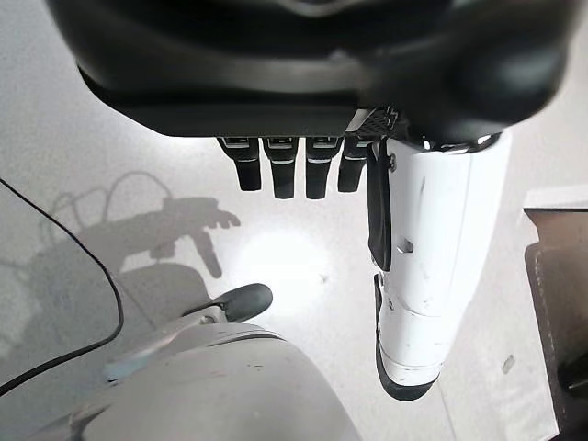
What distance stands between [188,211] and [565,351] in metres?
0.971

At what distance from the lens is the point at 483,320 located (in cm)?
70.8

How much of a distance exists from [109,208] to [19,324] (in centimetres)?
23.5

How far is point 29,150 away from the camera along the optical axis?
0.535m

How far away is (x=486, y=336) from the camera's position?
27.69 inches

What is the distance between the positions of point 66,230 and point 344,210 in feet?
1.686

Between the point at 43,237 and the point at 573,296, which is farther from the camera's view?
the point at 573,296

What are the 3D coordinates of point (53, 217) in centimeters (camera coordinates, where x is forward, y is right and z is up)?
(52.6, -43.6, -0.4)

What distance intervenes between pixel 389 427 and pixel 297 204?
0.500 metres

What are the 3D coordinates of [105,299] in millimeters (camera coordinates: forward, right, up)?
(528, -346, -150)

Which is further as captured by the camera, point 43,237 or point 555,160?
point 555,160

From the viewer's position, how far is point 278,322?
0.583 m

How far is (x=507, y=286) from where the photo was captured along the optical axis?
0.728 meters

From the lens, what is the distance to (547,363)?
739 mm

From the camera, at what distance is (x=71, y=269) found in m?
0.521

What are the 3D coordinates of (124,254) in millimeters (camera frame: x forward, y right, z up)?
(544, -322, -71)

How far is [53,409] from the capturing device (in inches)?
19.69

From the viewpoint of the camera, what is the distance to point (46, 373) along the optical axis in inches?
19.64

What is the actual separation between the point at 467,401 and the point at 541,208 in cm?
49.0

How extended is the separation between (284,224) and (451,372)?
511mm
